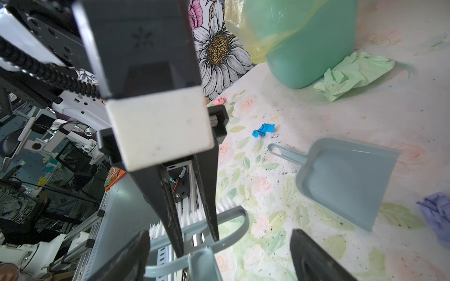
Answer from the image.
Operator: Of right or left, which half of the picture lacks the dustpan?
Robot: left
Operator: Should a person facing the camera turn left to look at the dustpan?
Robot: yes
